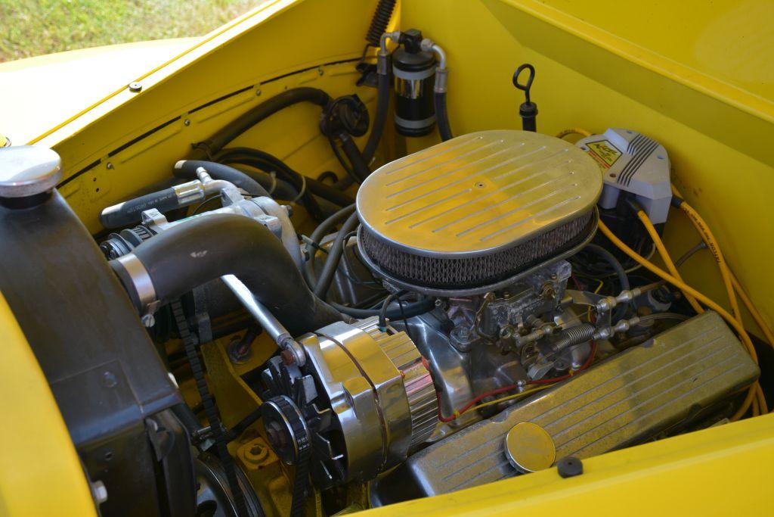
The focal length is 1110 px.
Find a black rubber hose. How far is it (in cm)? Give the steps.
Position in the image: (233, 257)
Opposite edges: (111, 260), (341, 315)
Apparent span = √((341 − 111)² + (315 − 260)²) = 236 px
Physical span ≈ 24.0 cm
Distance = focal length × physical span ÷ apparent span = 1110 × 24.0 ÷ 236 = 112.9 cm
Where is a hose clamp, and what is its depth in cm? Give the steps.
Position in the image: (140, 287)
Opposite edges: (129, 253), (154, 322)
Apparent span = √((154 − 129)² + (322 − 253)²) = 73 px
Physical span ≈ 7.0 cm
Distance = focal length × physical span ÷ apparent span = 1110 × 7.0 ÷ 73 = 106.4 cm
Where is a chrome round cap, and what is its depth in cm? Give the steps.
Position in the image: (529, 447)
Opposite edges: (510, 430), (550, 465)
Apparent span = √((550 − 510)² + (465 − 430)²) = 53 px
Physical span ≈ 5.7 cm
Distance = focal length × physical span ÷ apparent span = 1110 × 5.7 ÷ 53 = 119.4 cm
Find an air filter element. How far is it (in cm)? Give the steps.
Position in the image: (476, 212)
Opposite edges: (360, 237), (602, 184)
Apparent span = √((602 − 360)² + (237 − 184)²) = 248 px
Physical span ≈ 27.8 cm
Distance = focal length × physical span ÷ apparent span = 1110 × 27.8 ÷ 248 = 124.4 cm
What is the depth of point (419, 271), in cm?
121.2
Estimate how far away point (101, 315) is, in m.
1.013
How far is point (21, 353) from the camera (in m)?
0.964
